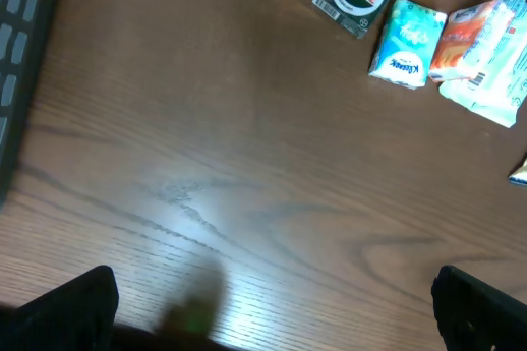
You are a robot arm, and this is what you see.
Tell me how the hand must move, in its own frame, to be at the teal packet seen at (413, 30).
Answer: right: 13.7 cm; up: 5.3 cm; forward: 27.3 cm
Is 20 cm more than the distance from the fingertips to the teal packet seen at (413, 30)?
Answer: no
